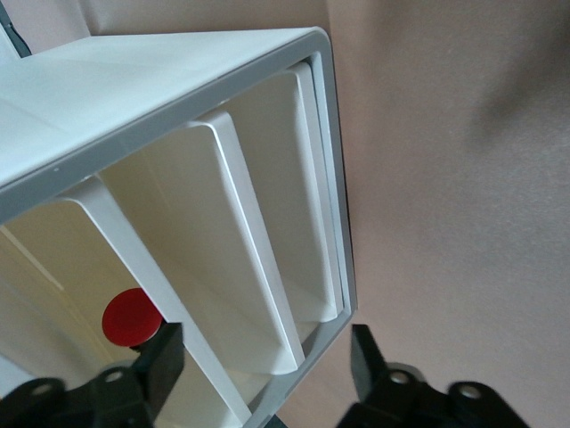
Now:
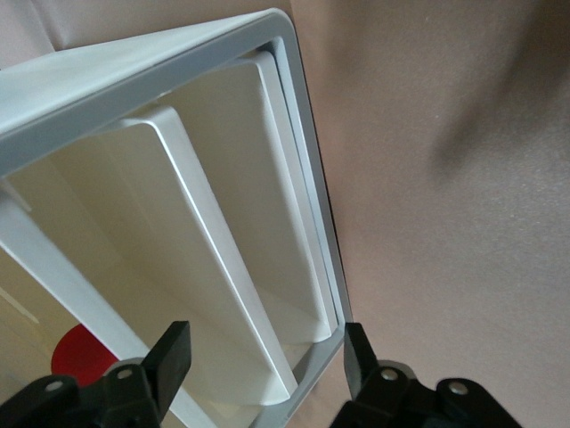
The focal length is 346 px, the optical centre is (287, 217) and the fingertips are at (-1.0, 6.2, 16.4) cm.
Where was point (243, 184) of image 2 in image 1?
[269, 174]
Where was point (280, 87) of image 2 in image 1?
[314, 93]
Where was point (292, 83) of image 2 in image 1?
[324, 90]
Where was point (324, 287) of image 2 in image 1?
[335, 274]
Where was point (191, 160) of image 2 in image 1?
[238, 158]
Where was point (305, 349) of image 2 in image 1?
[313, 327]
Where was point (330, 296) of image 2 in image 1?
[339, 282]
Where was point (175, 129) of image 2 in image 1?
[229, 132]
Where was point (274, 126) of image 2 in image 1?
[305, 125]
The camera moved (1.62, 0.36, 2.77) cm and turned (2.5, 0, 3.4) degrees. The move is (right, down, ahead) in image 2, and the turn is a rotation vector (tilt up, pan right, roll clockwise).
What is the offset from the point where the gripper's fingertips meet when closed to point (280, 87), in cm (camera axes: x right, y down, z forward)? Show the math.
Match in image 1: (314, 93)
Lens distortion: small
Corrected for the turn = (314, 93) rotated by (-2.5, 0, -3.4) degrees = (307, 108)
Shift in x = 307 - 280 = 27 px
Pixels from centre = 307 - 287 = 20 px
Depth = (focal length * move right - pixels from centre * move ahead) / shift = (346 * 1.62 - 20 * 2.77) / 27 = (560.52 - 55.4) / 27 = 505.12 / 27 = 18.7 cm
Right of the camera = (x - centre x) * depth / focal length = (280 - 287) * 18.7 / 346 = -0.4 cm
Down from the camera = (y - centre y) * depth / focal length = (87 - 217) * 18.7 / 346 = -7.0 cm
From the fingertips = (right, down, depth) - fingertips = (-0.4, -7.0, 18.7) - (-1.0, 6.2, 16.4) = (0.6, -13.2, 2.3) cm
Would closing now pinch that exact spot? no
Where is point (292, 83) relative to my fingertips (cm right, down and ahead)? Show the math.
Match in image 1: (324, 90)
Lens distortion: small
Corrected for the turn = (324, 90) rotated by (-2.5, 0, -3.4) degrees = (316, 105)
Shift in x = 316 - 292 = 24 px
Pixels from centre = 316 - 287 = 29 px
Depth = (focal length * move right - pixels from centre * move ahead) / shift = (346 * 1.62 - 29 * 2.77) / 24 = (560.52 - 80.33) / 24 = 480.19 / 24 = 20.0 cm
Right of the camera = (x - centre x) * depth / focal length = (292 - 287) * 20.0 / 346 = 0.3 cm
Down from the camera = (y - centre y) * depth / focal length = (83 - 217) * 20.0 / 346 = -7.7 cm
From the fingertips = (right, down, depth) - fingertips = (0.3, -7.7, 20.0) - (-1.0, 6.2, 16.4) = (1.3, -13.9, 3.6) cm
Would closing now pinch that exact spot? no
